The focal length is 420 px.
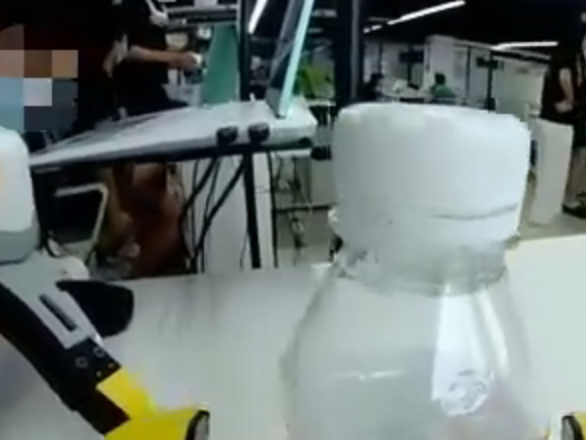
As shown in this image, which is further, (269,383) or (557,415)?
(269,383)

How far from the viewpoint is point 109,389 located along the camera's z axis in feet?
0.50

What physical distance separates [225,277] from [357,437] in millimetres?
343

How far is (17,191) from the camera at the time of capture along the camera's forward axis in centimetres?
16.5

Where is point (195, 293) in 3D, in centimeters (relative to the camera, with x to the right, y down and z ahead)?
(-9.1, 6.5, 37.5)

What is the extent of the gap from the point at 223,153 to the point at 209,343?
14.2cm

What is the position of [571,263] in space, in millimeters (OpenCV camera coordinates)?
(305, 47, 393)

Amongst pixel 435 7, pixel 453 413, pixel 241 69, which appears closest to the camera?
pixel 453 413

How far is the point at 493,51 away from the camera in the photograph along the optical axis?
4.45 metres

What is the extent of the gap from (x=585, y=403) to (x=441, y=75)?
202.49 inches

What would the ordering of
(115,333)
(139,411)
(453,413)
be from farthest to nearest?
(115,333), (139,411), (453,413)

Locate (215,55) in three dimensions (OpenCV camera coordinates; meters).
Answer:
(-0.242, -0.475, 1.157)

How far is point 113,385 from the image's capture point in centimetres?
15.6

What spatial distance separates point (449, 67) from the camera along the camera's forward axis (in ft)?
15.28

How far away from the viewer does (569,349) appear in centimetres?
25.4

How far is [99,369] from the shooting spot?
16.1 cm

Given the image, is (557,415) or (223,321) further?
(223,321)

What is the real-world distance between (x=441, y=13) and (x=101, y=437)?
533.6 cm

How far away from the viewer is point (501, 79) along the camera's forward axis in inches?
178.19

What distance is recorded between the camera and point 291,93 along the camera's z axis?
32.1 centimetres

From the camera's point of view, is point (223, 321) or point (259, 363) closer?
point (259, 363)

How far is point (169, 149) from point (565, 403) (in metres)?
0.33

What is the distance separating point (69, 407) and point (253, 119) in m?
0.26
